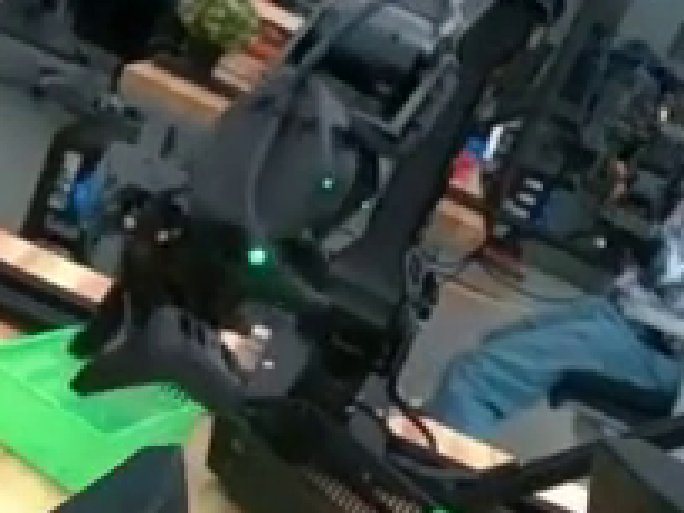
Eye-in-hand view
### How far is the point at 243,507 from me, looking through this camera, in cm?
It's roughly 74.6 cm from the lens.

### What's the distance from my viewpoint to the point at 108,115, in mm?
Estimated at 2766 mm.

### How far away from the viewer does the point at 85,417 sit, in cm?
It's 74.3 cm away.

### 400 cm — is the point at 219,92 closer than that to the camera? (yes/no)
Yes

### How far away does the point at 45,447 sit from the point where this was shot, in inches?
About 26.8 in from the camera.

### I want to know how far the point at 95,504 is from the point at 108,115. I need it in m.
~2.766 m

